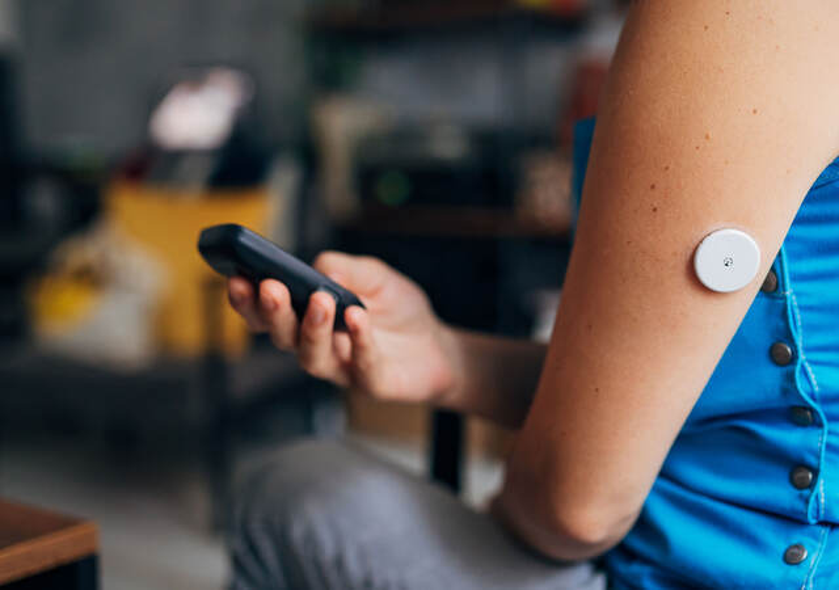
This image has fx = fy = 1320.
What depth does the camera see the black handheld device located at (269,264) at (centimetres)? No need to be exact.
About 88 cm.
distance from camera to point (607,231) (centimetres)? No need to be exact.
Somewhere near 83 cm.
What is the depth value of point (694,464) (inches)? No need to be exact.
Approximately 35 in.
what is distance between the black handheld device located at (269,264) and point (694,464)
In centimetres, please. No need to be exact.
~31 cm
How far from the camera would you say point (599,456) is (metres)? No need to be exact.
I'd say 0.85 m.
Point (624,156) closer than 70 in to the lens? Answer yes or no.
yes
